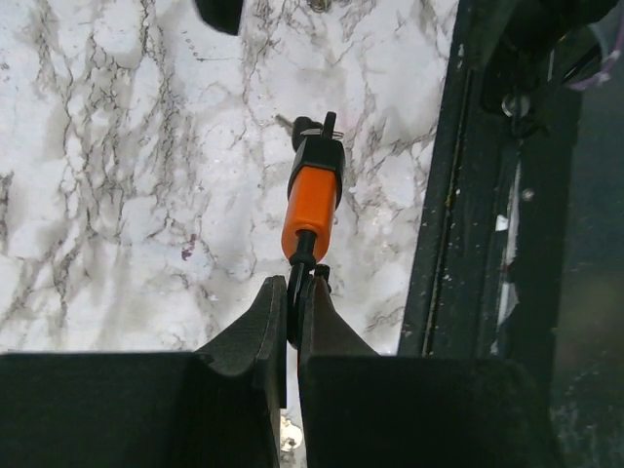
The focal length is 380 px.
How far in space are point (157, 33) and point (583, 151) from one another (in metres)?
0.462

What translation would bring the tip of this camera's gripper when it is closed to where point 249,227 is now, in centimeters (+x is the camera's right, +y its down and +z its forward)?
(-5.5, -2.9, 20.7)

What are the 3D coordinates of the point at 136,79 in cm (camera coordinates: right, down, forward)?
(-17.2, -15.3, 36.5)

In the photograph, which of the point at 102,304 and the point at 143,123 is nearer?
the point at 102,304

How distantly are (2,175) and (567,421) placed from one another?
1.868 ft

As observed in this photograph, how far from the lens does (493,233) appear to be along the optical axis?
0.386 m

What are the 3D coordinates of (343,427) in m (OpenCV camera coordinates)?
(0.002, 0.015, 0.029)

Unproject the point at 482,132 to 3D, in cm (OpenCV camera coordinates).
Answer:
(17.7, -11.3, 40.3)

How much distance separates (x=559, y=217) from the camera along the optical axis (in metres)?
0.394

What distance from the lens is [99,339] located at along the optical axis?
1.065 feet

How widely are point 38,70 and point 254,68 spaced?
0.202 meters

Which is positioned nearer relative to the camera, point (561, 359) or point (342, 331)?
point (342, 331)

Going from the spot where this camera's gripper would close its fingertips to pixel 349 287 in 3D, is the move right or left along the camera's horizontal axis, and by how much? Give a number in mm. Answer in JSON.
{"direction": "right", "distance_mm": 39}

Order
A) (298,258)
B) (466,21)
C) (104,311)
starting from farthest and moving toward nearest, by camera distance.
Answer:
(466,21) > (104,311) > (298,258)

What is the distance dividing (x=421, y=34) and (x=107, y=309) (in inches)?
16.45

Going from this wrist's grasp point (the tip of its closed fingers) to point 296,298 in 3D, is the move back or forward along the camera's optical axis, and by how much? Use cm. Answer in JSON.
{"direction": "back", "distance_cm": 2.0}

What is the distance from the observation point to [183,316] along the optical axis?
1.103 feet

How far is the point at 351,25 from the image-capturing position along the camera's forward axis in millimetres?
403

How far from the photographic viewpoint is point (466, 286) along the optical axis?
0.374m

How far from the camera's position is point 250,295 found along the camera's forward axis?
1.133 feet

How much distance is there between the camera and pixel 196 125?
365 mm

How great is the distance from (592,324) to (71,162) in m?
0.526

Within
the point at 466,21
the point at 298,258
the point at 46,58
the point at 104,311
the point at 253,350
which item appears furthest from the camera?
the point at 466,21

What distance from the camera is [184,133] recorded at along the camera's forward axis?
1.189 ft

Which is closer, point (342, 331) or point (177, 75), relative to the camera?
point (342, 331)

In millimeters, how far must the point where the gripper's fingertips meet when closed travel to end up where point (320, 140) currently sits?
62

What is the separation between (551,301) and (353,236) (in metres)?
0.210
